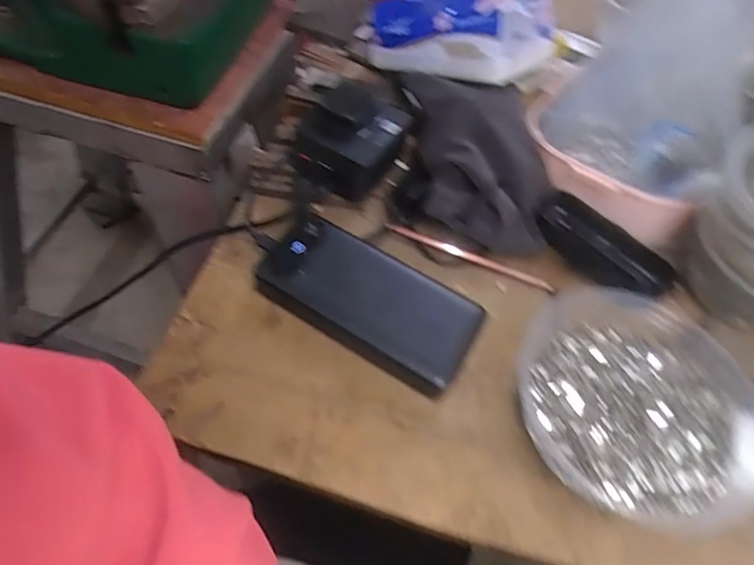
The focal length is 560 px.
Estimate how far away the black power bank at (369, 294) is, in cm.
39.4
